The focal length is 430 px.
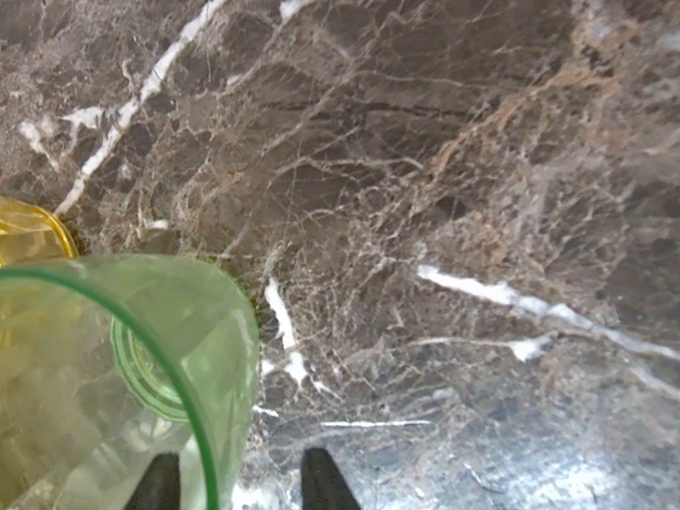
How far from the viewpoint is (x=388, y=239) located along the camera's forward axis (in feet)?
0.54

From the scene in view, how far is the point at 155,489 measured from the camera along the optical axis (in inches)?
3.03

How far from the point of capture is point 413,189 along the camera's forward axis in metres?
0.16

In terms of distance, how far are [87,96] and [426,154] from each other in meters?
0.14

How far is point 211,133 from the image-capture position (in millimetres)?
163

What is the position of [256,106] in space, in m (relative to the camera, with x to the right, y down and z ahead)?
(-0.033, -0.054, 0.161)

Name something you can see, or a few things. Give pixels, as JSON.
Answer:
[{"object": "green cup", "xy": [60, 355]}]

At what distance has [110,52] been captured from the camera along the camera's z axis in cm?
16.1

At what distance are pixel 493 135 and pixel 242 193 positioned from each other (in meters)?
0.09

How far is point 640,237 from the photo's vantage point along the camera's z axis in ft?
0.52

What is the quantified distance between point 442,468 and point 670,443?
6.8cm

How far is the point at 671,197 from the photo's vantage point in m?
0.16

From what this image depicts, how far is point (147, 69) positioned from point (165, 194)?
0.05 metres

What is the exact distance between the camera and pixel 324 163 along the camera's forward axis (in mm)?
162

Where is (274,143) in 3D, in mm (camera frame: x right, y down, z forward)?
(-26, -40, 162)
